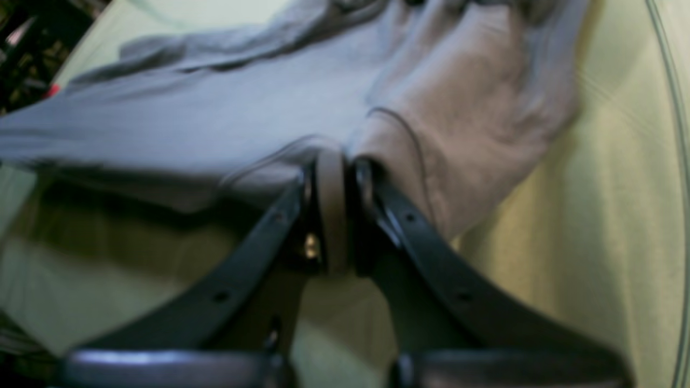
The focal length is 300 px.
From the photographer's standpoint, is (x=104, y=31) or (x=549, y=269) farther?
(x=104, y=31)

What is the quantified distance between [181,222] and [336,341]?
0.195 m

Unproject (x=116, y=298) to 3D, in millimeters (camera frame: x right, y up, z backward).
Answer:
(-216, -97, -275)

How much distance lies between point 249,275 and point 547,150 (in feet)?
0.692

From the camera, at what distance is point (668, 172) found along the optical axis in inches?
7.10

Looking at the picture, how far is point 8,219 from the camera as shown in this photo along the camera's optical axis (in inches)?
15.60

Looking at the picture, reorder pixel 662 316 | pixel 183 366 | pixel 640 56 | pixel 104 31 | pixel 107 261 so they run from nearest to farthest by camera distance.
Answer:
pixel 183 366
pixel 662 316
pixel 640 56
pixel 107 261
pixel 104 31

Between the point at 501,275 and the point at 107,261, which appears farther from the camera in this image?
the point at 107,261

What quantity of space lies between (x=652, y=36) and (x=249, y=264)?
0.332m

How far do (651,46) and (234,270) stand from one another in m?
0.326

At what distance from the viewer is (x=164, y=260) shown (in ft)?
0.906

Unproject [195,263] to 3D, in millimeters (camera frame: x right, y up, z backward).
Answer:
(-134, -62, -264)

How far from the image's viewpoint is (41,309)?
0.302m

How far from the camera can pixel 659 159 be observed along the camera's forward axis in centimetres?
18.5

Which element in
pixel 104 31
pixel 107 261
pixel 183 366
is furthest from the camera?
pixel 104 31

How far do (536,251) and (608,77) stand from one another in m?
0.152

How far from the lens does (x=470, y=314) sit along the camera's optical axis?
5.2cm

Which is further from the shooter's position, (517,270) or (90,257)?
(90,257)

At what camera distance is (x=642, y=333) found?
0.152m

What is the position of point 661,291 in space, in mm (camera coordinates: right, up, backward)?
(171, -52, -157)

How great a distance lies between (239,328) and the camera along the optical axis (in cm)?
5.4

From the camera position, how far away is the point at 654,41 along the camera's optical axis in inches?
8.69

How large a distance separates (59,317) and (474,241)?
1.287ft
